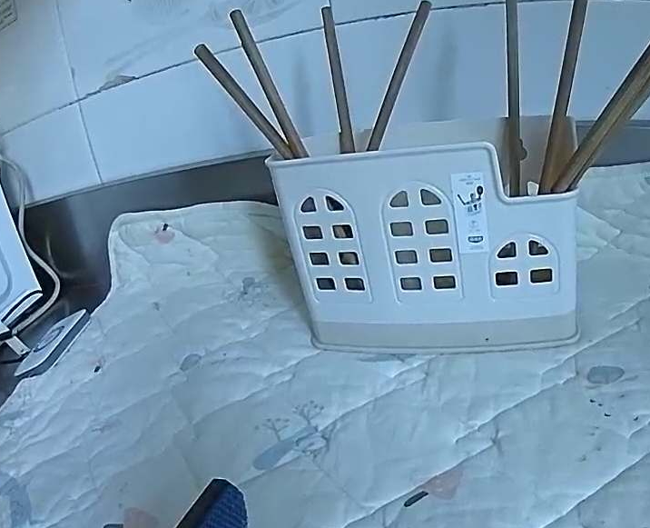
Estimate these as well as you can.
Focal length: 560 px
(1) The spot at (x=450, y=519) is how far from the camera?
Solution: roughly 24.4 centimetres
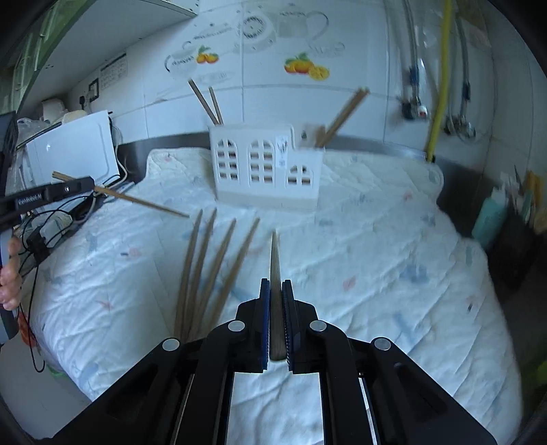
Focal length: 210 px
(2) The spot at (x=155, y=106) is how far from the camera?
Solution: roughly 46.7 centimetres
